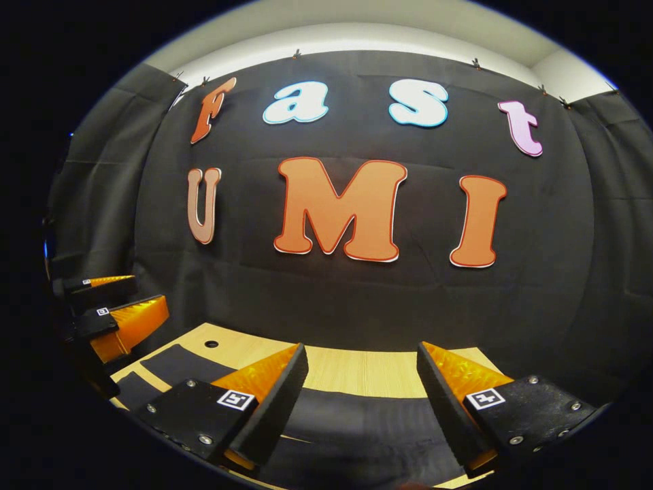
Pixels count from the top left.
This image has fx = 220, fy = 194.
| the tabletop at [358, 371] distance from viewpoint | 54 centimetres. |
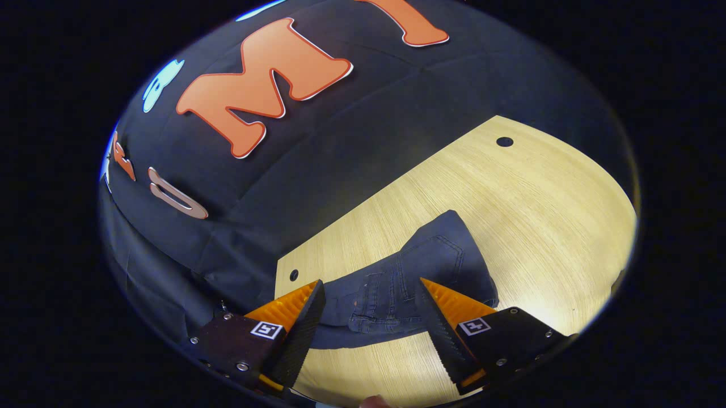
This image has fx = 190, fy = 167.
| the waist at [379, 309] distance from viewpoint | 29 centimetres. |
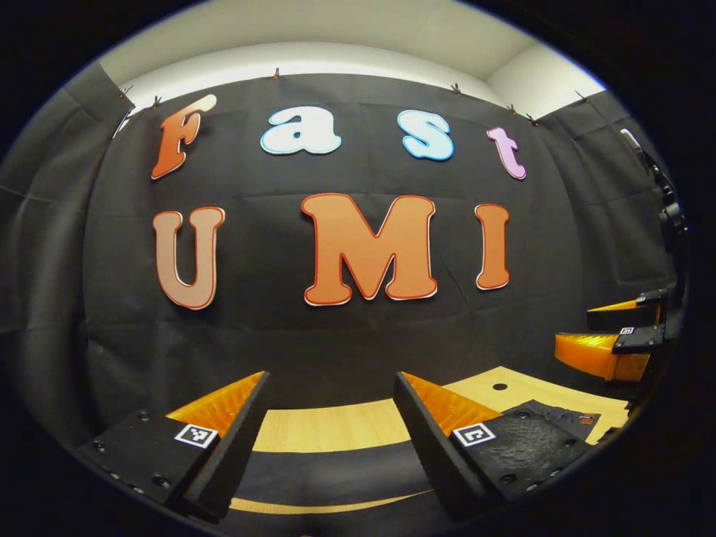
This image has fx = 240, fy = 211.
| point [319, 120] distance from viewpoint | 66 centimetres. |
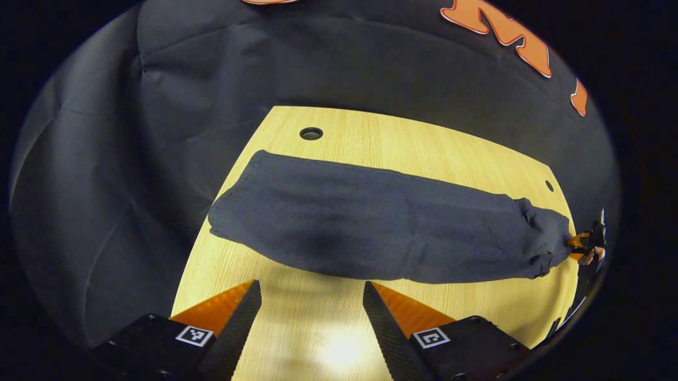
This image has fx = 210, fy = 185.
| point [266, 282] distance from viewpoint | 17 centimetres. |
